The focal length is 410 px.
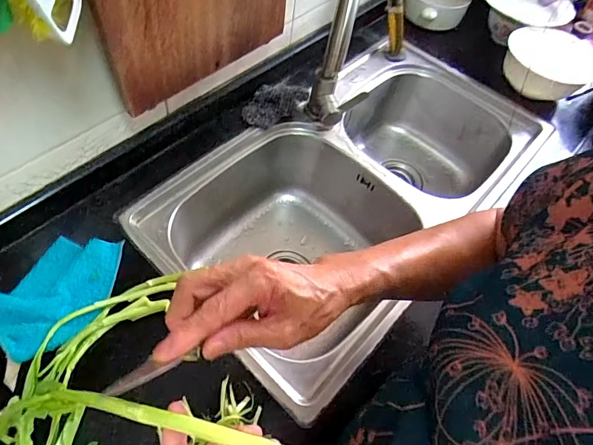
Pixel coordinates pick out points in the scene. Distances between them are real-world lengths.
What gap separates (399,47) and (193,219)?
2.109 feet

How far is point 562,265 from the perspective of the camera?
23.2cm

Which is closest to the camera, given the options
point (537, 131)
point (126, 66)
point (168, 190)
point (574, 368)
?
point (574, 368)

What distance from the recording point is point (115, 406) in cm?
27.6

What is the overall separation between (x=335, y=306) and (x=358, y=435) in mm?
108

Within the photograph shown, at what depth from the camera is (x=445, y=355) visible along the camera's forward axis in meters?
0.253

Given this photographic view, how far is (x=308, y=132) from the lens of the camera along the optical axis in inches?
32.42

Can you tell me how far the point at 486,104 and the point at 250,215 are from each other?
0.586 metres

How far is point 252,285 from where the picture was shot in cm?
28.5

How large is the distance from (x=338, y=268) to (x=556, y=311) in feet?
0.535

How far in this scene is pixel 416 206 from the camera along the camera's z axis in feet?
2.456

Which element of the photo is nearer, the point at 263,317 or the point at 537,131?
the point at 263,317

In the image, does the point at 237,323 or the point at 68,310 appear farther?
the point at 68,310

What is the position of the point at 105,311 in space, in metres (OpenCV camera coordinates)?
(-0.255, 0.118, 0.538)

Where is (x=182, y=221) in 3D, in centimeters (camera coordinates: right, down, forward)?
(-23.6, -0.2, 83.4)

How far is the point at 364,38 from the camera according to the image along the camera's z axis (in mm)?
1043

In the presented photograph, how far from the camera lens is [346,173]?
0.879 m

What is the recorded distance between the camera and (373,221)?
0.851 metres

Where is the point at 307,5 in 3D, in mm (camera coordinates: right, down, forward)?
(33, -644, 1196)

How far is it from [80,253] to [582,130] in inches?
39.19

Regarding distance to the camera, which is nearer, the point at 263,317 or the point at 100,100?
the point at 263,317

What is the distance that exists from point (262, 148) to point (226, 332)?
1.856 ft

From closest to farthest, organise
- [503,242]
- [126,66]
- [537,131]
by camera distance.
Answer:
[503,242], [126,66], [537,131]
